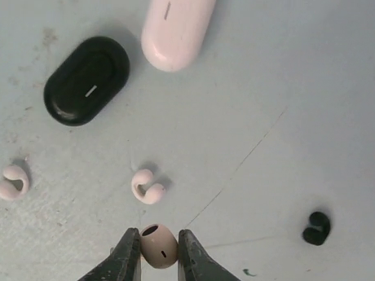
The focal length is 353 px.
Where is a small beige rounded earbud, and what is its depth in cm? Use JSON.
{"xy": [160, 248], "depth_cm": 14.0}
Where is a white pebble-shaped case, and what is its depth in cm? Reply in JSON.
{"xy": [177, 29], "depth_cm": 22.0}
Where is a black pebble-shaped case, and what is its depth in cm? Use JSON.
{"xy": [87, 80], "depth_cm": 23.0}
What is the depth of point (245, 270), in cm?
29.7
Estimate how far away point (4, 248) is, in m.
0.292
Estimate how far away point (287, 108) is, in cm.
25.7
